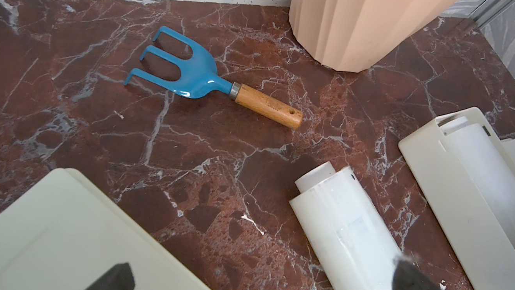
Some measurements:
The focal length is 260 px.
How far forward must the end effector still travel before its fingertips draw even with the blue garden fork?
0.213 meters
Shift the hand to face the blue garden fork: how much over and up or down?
0.067 meters to the left, 0.004 meters up
